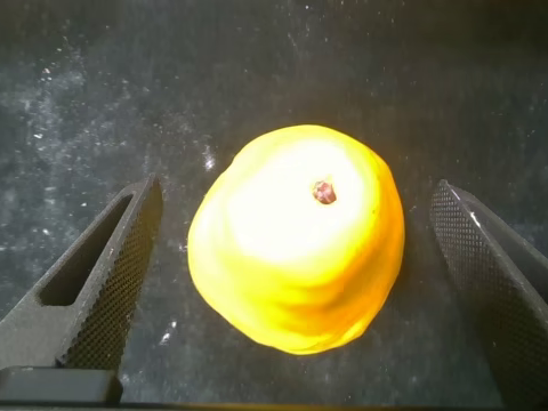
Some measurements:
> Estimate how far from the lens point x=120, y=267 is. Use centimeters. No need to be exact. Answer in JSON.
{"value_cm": 9}
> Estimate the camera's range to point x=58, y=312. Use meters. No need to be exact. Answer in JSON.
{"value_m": 0.08}
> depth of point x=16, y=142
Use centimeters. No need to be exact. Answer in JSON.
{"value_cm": 16}
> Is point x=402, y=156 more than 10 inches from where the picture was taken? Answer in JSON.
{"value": false}
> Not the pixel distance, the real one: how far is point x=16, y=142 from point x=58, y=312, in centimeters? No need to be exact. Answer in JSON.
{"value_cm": 11}
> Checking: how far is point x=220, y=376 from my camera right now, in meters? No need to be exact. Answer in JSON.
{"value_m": 0.15}
